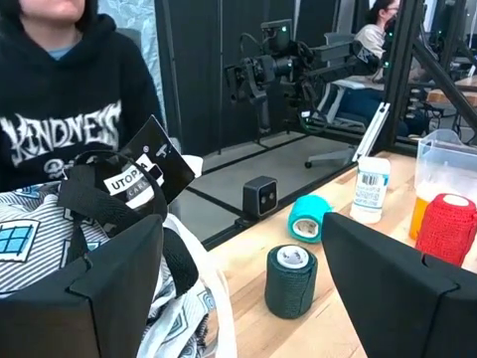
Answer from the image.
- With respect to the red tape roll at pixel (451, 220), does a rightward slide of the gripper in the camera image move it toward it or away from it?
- toward it
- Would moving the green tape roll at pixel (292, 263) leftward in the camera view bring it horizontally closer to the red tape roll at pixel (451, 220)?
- no
